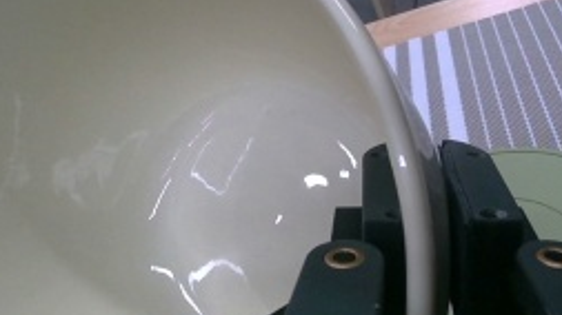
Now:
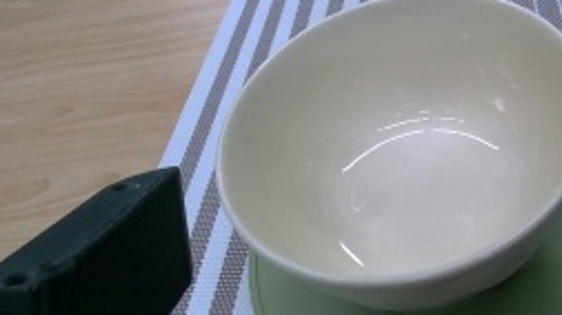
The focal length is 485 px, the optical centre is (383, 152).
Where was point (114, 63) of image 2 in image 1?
hidden
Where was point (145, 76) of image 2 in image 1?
hidden
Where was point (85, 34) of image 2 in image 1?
hidden
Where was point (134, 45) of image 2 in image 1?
hidden
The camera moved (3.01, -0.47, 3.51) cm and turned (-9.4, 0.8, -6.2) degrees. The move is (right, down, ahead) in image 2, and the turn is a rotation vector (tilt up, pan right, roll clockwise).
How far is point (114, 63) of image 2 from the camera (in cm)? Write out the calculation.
Match in image 1: hidden, so can't triangulate
Estimated depth: about 35.2 cm
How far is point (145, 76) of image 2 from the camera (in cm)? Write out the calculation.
Match in image 1: hidden, so can't triangulate
Estimated depth: about 33.1 cm
